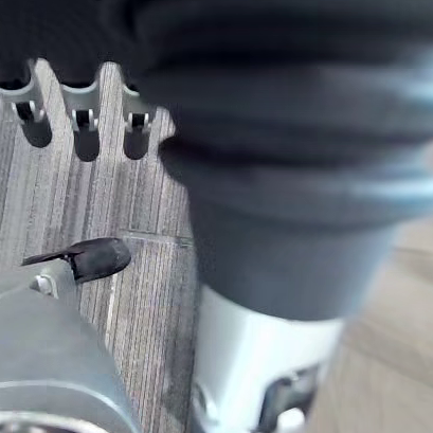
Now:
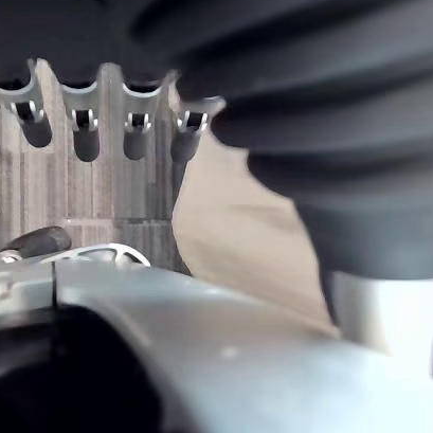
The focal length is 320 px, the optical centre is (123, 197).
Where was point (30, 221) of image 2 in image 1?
[92, 229]
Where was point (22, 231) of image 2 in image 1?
[83, 237]
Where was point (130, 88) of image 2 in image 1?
on the gripper
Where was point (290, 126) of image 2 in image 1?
on the gripper
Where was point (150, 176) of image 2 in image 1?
hidden
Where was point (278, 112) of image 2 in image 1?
on the gripper
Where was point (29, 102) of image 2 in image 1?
on the gripper
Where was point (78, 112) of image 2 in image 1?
on the gripper
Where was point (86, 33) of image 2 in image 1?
on the gripper
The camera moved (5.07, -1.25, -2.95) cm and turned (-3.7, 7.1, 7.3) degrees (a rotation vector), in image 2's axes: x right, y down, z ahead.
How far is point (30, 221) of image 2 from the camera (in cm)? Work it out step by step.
In image 1: (92, 229)
Lens distortion: small
With the camera's turn undone = (92, 229) rotated by (3.7, -7.1, -7.3) degrees = (55, 215)
Parallax in x = 55 - 30 = 25 px
Pixels from centre = 55 - 123 = -68 px
Depth = (focal length * move right - pixels from centre * move ahead) / parallax = (320 * 5.07 - (-68) * (-2.95)) / 25 = (1622.4 - 200.6) / 25 = 1421.8 / 25 = 56.9 cm
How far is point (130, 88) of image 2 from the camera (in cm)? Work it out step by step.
In image 1: it moves with the camera, so can't triangulate
Estimated depth ≈ 12.4 cm
